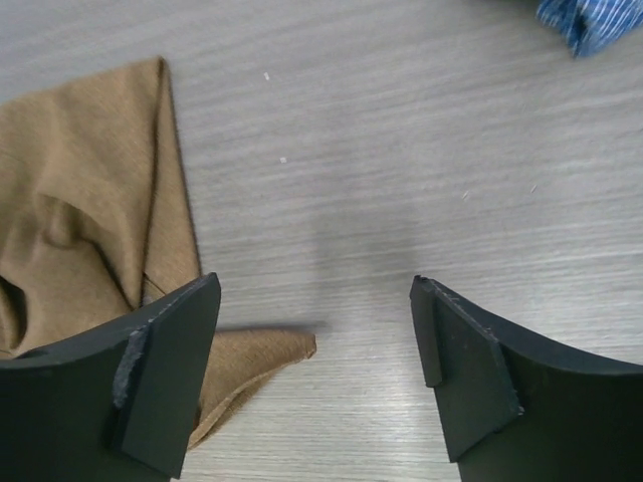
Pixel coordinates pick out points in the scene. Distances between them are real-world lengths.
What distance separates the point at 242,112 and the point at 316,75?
0.198 ft

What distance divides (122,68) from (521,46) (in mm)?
293

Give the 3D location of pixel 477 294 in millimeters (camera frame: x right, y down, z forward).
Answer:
(95, 33, 240)

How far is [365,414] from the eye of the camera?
0.26m

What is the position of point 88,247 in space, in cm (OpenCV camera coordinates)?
(-17.7, 0.5, 29.5)

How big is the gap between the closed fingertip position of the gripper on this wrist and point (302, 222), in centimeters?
12.7

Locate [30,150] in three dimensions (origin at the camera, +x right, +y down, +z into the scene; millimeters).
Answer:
(-253, -78, 337)

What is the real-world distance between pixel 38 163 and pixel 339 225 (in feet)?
0.88

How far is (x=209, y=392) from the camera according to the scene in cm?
27.3

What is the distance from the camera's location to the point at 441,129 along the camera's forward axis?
250 millimetres

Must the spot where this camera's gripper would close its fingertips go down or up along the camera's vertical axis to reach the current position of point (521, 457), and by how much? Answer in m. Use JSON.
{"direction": "down", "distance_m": 0.023}

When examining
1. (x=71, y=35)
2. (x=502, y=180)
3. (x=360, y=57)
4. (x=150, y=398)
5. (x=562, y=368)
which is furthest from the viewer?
(x=71, y=35)

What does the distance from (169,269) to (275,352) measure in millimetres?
106

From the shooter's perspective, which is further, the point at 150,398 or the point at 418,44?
the point at 418,44

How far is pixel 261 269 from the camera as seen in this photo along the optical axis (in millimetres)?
278

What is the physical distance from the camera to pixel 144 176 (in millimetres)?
289

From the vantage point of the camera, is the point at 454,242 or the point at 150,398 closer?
the point at 150,398

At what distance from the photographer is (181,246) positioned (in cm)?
29.5

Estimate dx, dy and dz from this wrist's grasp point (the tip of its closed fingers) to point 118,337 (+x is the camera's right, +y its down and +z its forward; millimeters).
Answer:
(-42, 3, -65)

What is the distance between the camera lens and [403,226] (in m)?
0.25

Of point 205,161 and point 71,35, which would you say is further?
point 71,35

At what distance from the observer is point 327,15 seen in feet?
0.90

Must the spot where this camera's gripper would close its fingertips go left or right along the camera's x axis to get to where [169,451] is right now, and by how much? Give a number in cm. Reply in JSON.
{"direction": "left", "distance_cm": 3.8}

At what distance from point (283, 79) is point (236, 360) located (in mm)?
200

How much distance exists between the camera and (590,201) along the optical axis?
0.23 m

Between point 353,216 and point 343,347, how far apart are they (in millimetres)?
88

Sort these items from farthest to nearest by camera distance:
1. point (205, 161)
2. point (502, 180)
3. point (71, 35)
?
point (71, 35) → point (205, 161) → point (502, 180)
